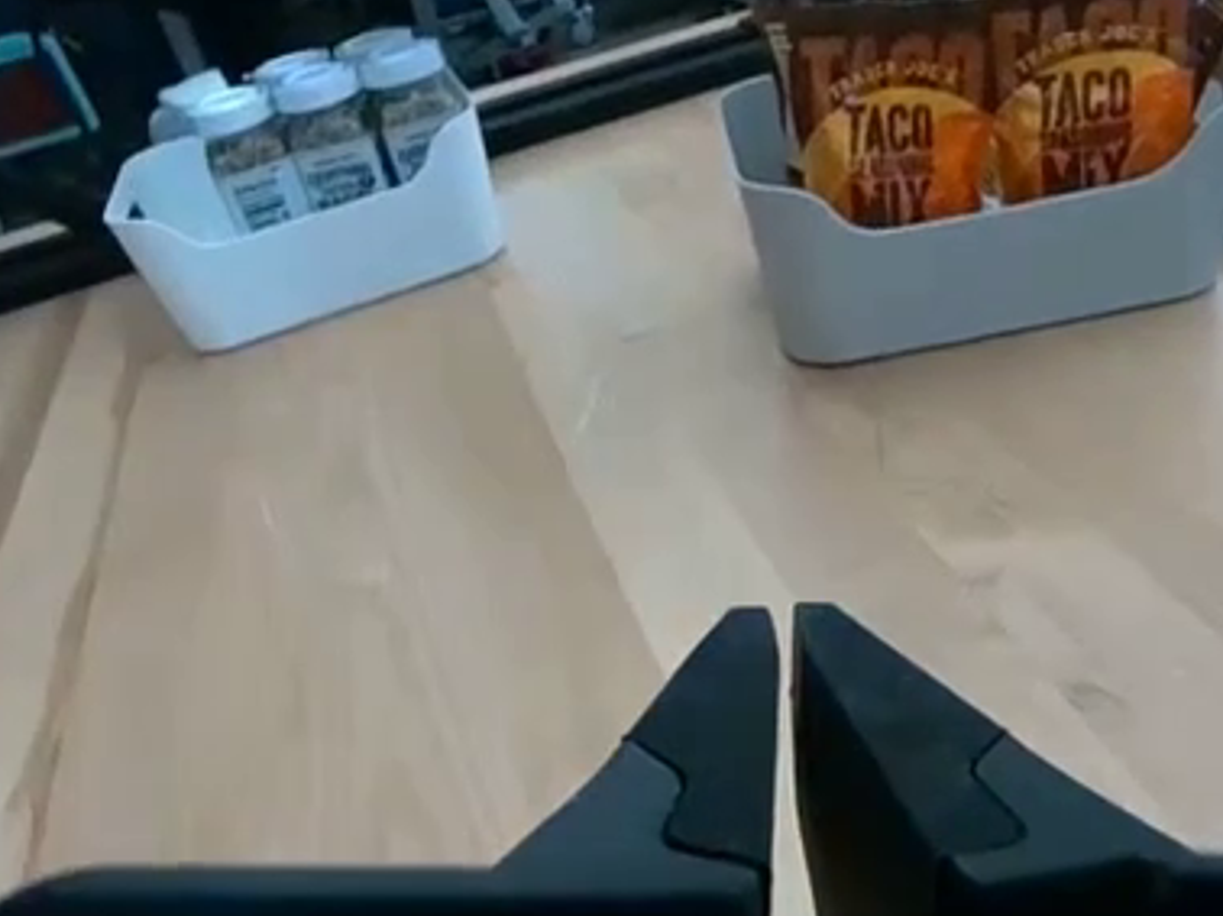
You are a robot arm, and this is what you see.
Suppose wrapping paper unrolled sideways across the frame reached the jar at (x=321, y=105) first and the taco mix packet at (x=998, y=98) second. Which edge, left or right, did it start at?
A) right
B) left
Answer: B)
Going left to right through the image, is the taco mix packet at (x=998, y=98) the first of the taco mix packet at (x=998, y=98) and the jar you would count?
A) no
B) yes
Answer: A)
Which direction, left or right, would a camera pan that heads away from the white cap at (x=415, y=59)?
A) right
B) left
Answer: A)
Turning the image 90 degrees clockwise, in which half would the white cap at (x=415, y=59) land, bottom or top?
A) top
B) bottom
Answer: A)
